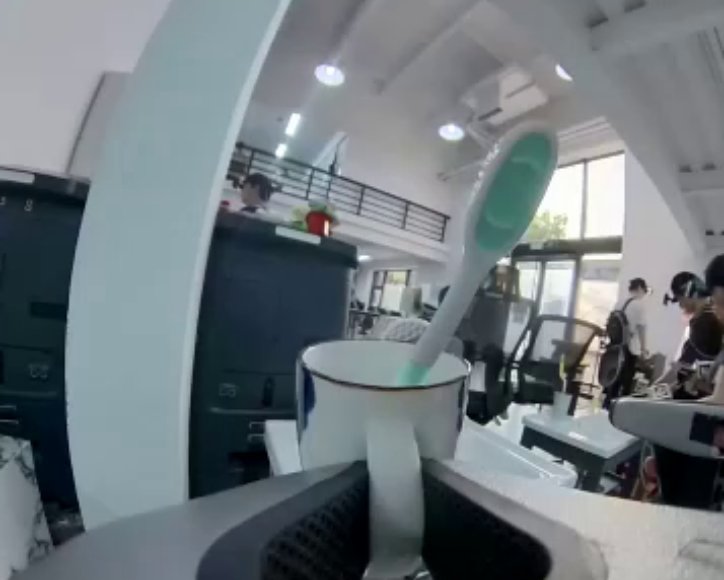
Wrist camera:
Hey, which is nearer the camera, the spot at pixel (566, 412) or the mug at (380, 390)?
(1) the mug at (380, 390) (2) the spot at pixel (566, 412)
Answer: 1
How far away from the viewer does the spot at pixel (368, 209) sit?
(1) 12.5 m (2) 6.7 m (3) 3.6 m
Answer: 2
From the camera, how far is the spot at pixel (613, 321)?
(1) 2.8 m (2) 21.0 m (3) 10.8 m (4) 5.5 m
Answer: 1
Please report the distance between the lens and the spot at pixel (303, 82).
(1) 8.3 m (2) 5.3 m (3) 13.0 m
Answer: 2
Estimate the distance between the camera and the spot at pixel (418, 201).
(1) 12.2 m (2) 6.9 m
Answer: 2
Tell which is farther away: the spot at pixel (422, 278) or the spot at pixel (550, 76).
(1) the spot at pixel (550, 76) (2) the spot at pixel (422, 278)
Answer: 2
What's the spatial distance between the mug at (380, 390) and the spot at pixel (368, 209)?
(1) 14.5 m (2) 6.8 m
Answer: 2
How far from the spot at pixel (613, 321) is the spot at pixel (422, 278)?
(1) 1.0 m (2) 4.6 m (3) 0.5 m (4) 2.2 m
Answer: 2
